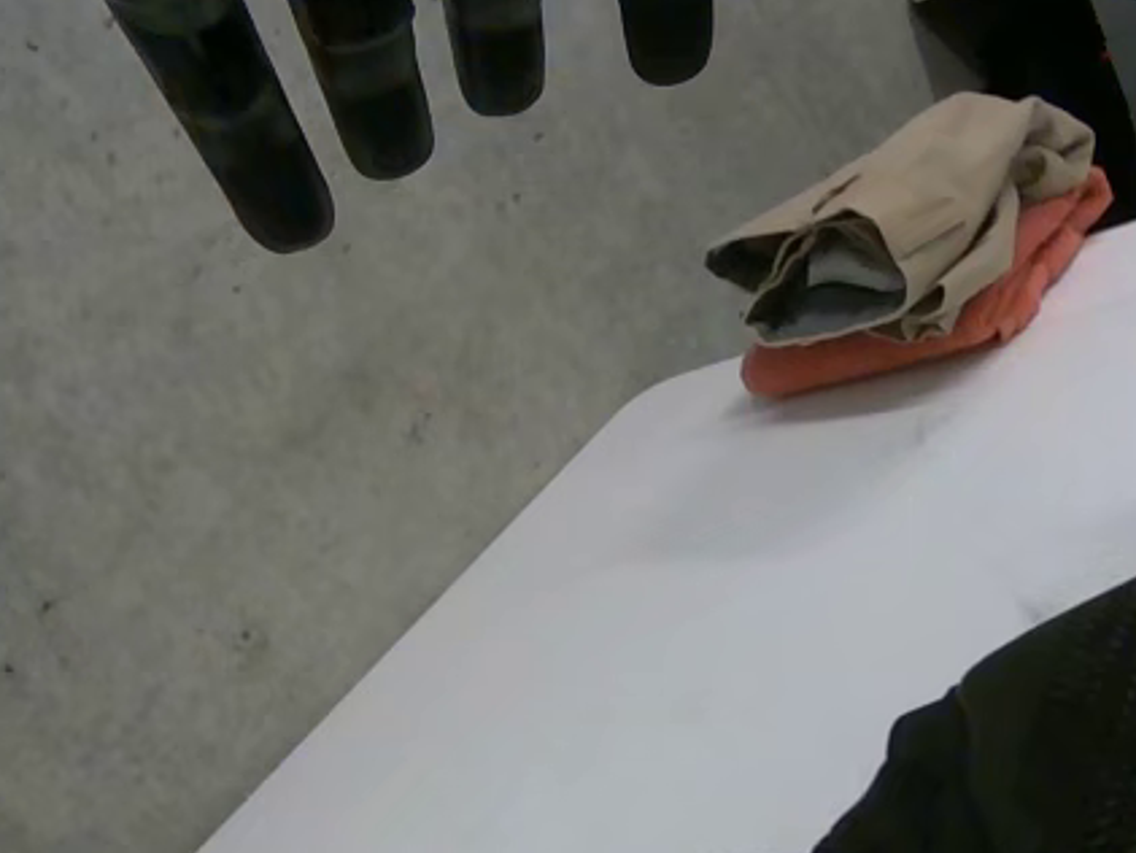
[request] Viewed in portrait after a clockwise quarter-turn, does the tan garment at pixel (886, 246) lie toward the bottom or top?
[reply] bottom
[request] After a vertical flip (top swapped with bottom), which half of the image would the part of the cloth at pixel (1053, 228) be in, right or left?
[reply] right
